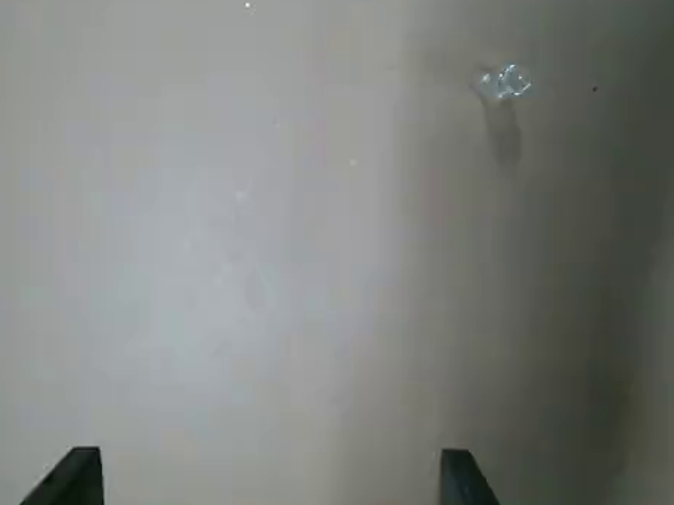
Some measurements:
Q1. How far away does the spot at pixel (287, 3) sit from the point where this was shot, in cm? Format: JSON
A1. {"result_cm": 53.4}

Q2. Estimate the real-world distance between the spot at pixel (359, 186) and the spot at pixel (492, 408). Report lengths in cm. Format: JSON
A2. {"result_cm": 27.6}

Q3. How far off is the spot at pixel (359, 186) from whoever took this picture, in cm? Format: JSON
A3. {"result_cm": 56.8}

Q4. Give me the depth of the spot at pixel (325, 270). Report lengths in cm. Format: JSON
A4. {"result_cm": 58.4}

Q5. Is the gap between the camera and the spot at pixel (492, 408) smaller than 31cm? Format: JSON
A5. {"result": false}

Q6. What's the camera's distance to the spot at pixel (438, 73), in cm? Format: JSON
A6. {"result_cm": 54.7}

